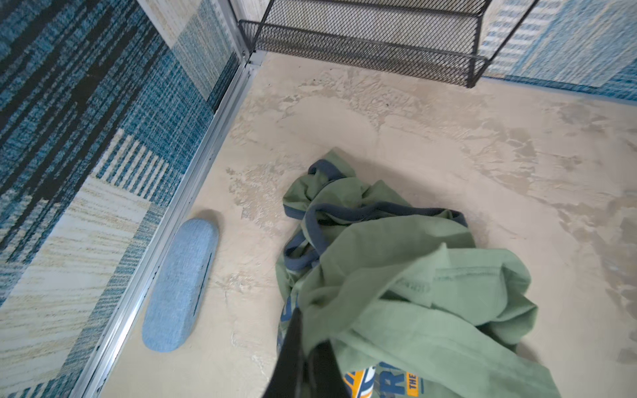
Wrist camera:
Between pixel (x=424, y=186) and pixel (x=159, y=157), the one that comes first in depth is pixel (x=424, y=186).
Between pixel (x=310, y=60) and pixel (x=524, y=299), the nearer to the camera turns out to be pixel (x=524, y=299).
The range from the camera to pixel (x=67, y=77) is 9.7 inches.
In this image, the depth of pixel (x=70, y=274) is roughly 11.8 inches.
Pixel (x=243, y=125) appears at a camera distance of 16.0 inches.
